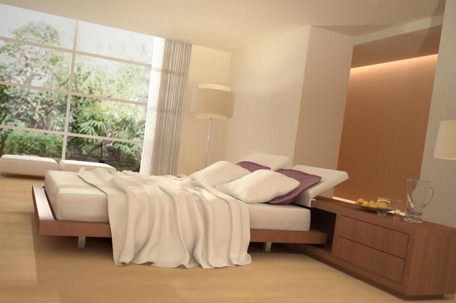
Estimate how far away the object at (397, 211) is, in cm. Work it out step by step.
Endpoints: (398, 199), (395, 219)
True size ≈ 15.9 cm
Apparent size = sqrt((398 - 395)^2 + (219 - 199)^2) = 20 px
Focal length ≈ 440 px
Depth = focal length * true size / apparent size = 440 * 15.9 / 20 = 349.8 cm
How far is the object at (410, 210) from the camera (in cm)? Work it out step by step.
Endpoints: (410, 202), (410, 222)
True size ≈ 15.6 cm
Apparent size = 222 - 202 = 20 px
Depth = focal length * true size / apparent size = 440 * 15.6 / 20 = 343.2 cm
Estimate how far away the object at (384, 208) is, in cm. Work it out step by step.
Endpoints: (383, 197), (383, 216)
True size ≈ 15.2 cm
Apparent size = 216 - 197 = 19 px
Depth = focal length * true size / apparent size = 440 * 15.2 / 19 = 352.0 cm
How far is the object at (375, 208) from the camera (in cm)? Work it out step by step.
Endpoints: (355, 205), (394, 209)
True size ≈ 34.4 cm
Apparent size = sqrt((394 - 355)^2 + (209 - 205)^2) = 39 px
Depth = focal length * true size / apparent size = 440 * 34.4 / 39 = 388.1 cm
